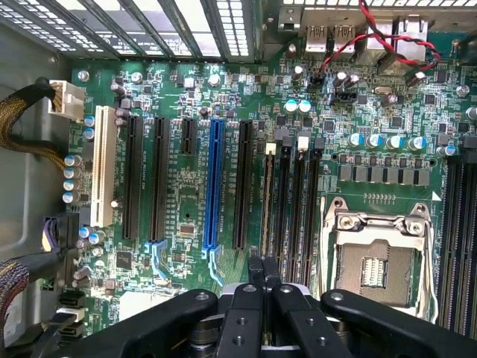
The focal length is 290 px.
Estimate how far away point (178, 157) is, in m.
0.216
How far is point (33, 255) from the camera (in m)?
0.162
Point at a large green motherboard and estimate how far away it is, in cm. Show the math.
Pixel: (282, 186)
Endpoints: (114, 191), (445, 176)
Size in pixels = sqrt((445 - 114)^2 + (191 - 176)^2) = 331 px
Actual size: about 23.7 cm
Distance = focal length * actual size / size in pixels = 290 * 23.7 / 331 = 20.8 cm
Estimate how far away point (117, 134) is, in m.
0.218
